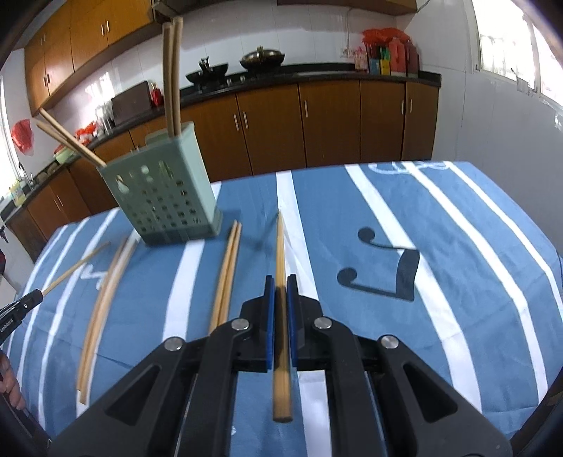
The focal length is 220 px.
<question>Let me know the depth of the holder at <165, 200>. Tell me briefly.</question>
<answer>9.2 inches.</answer>
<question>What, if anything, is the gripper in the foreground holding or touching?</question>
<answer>The gripper appears to be holding a long wooden stick between its black jaws.</answer>
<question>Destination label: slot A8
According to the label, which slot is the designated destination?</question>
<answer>The designated destination is slot A8.</answer>
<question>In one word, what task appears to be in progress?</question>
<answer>Tidying</answer>
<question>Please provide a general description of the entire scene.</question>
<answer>The scene shows a kitchen with brown cabinets, a dark countertop and a table covered by a blue and white striped cloth. Several long wooden sticks, a grey-green container and a black object with rounded loops are on the table. Black gripper parts are visible in the foreground.</answer>
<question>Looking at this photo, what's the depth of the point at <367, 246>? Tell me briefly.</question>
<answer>Somewhere near 9.2 inches.</answer>
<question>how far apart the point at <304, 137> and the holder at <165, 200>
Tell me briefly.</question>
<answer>Close to 49.0 inches.</answer>
